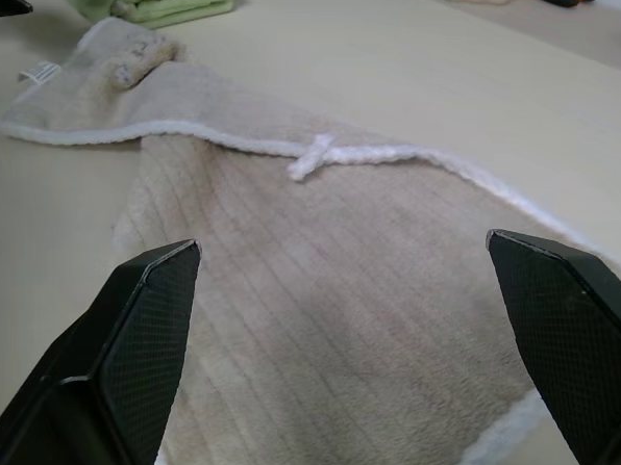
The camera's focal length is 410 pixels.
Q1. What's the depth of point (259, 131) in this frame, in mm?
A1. 284 mm

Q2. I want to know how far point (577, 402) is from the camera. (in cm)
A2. 6.9 cm

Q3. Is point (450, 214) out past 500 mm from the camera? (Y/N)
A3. N

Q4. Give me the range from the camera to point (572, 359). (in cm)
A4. 7.1 cm

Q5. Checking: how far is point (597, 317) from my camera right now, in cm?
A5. 6.5 cm

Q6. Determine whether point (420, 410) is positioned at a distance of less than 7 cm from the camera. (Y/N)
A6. N

